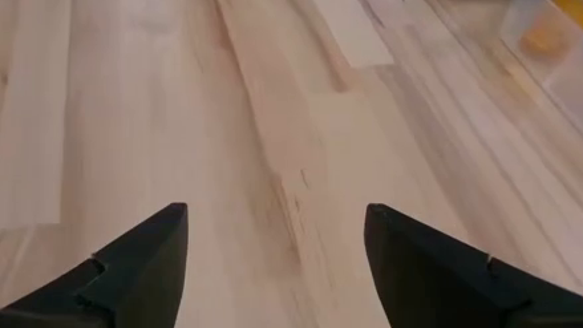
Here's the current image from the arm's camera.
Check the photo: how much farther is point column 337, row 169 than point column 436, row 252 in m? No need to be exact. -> 0.22
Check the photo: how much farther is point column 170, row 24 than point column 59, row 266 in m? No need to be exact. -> 0.14
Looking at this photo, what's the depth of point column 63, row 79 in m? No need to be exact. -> 0.32
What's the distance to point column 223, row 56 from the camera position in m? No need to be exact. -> 0.36
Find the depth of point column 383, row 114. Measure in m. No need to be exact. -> 0.34
